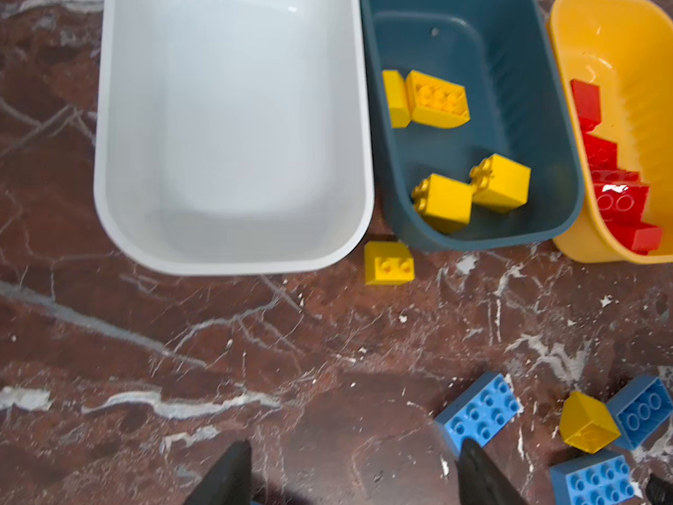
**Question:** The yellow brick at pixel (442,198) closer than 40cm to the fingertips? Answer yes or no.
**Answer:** yes

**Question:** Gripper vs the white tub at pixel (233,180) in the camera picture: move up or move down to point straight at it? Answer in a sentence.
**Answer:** Move up in the image.

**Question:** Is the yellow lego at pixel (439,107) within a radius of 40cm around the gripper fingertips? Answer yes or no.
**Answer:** yes

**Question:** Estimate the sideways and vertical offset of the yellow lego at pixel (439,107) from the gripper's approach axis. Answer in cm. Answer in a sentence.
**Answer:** It's 8.0cm to the right and 5.7cm up in the gripper's frame.

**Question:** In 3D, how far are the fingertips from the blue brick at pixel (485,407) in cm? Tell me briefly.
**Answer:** 22.3cm.

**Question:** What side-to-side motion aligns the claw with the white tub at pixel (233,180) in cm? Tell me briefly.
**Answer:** Looks like 9.1cm to the left.

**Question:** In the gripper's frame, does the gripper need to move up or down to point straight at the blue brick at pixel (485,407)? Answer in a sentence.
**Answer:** In the gripper's own frame, the vertical direction toward the blue brick at pixel (485,407) is down.

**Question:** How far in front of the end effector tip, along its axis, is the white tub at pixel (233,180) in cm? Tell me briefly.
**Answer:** 21.8cm more.

